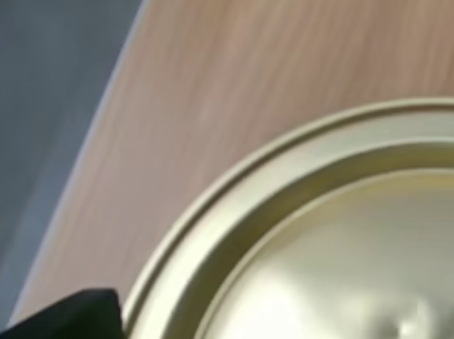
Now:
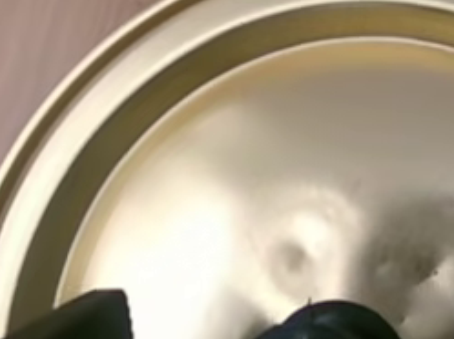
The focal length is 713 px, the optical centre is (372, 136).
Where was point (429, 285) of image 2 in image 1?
out of view
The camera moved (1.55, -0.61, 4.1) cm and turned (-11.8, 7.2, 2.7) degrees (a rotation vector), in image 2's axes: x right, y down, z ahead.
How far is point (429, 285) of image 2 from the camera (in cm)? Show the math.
Match in image 1: out of view, so can't triangulate
Depth by eye ~ 13.7 cm
